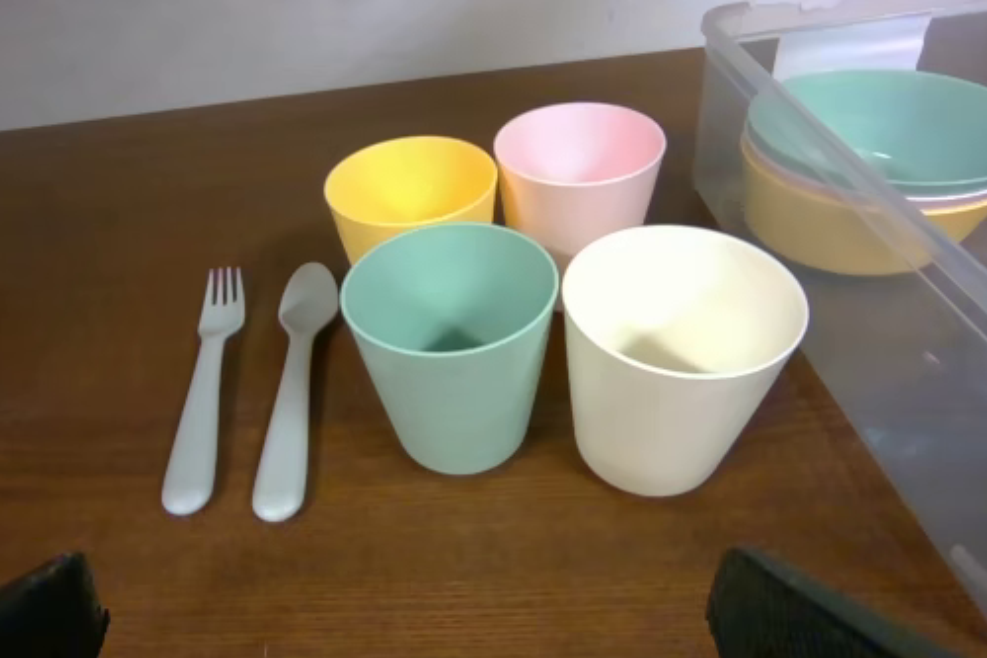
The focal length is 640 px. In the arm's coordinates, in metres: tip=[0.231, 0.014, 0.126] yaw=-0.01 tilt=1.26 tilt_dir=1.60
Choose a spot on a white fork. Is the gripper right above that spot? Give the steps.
White fork: at (194, 457)
Spot straight below the gripper: below the picture
Error right in the picture ≈ -0.115 m
Error up in the picture ≈ 0.131 m
Picture right, in the arm's axes = (cos(yaw), sin(yaw)) = (cos(-0.01), sin(-0.01)) = (1.000, -0.010)
Picture up, in the arm's axes = (-sin(yaw), cos(yaw)) = (0.010, 1.000)
Move = error right * picture right + error up * picture up = -0.115 * (1.000, -0.010) + 0.131 * (0.010, 1.000) = (-0.114, 0.132) m
Goal = tip + move = (0.231, 0.014) + (-0.114, 0.132) = (0.117, 0.146) m
Distance to move = sqrt((-0.114)^2 + 0.132^2) = 0.174 m
Lined up (within 0.02 m)? 0.174 >= 0.02, so no
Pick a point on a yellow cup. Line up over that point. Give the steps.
Yellow cup: at (417, 180)
Spot straight below the gripper: below the picture
Error right in the picture ≈ -0.007 m
Error up in the picture ≈ 0.246 m
Picture right, in the arm's axes = (cos(yaw), sin(yaw)) = (cos(-0.01), sin(-0.01)) = (1.000, -0.010)
Picture up, in the arm's axes = (-sin(yaw), cos(yaw)) = (0.010, 1.000)
Move = error right * picture right + error up * picture up = -0.007 * (1.000, -0.010) + 0.246 * (0.010, 1.000) = (-0.005, 0.246) m
Goal = tip + move = (0.231, 0.014) + (-0.005, 0.246) = (0.226, 0.260) m
Distance to move = sqrt((-0.005)^2 + 0.246^2) = 0.246 m
Lined up before moving (within 0.02 m)? 0.246 >= 0.02, so no
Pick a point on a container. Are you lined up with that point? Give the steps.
Container: at (920, 348)
Spot straight below the gripper: below the picture
Error right in the picture ≈ 0.162 m
Error up in the picture ≈ 0.110 m
Picture right, in the arm's axes = (cos(yaw), sin(yaw)) = (cos(-0.01), sin(-0.01)) = (1.000, -0.010)
Picture up, in the arm's axes = (-sin(yaw), cos(yaw)) = (0.010, 1.000)
Move = error right * picture right + error up * picture up = 0.162 * (1.000, -0.010) + 0.110 * (0.010, 1.000) = (0.163, 0.108) m
Goal = tip + move = (0.231, 0.014) + (0.163, 0.108) = (0.394, 0.122) m
Distance to move = sqrt(0.163^2 + 0.108^2) = 0.196 m
Lined up (within 0.02 m)? 0.196 >= 0.02, so no
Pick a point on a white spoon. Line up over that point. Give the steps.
White spoon: at (306, 307)
Spot straight below the gripper: below the picture
Error right in the picture ≈ -0.075 m
Error up in the picture ≈ 0.226 m
Picture right, in the arm's axes = (cos(yaw), sin(yaw)) = (cos(-0.01), sin(-0.01)) = (1.000, -0.010)
Picture up, in the arm's axes = (-sin(yaw), cos(yaw)) = (0.010, 1.000)
Move = error right * picture right + error up * picture up = -0.075 * (1.000, -0.010) + 0.226 * (0.010, 1.000) = (-0.073, 0.227) m
Goal = tip + move = (0.231, 0.014) + (-0.073, 0.227) = (0.158, 0.241) m
Distance to move = sqrt((-0.073)^2 + 0.227^2) = 0.238 m
Lined up before moving (within 0.02 m)? 0.238 >= 0.02, so no
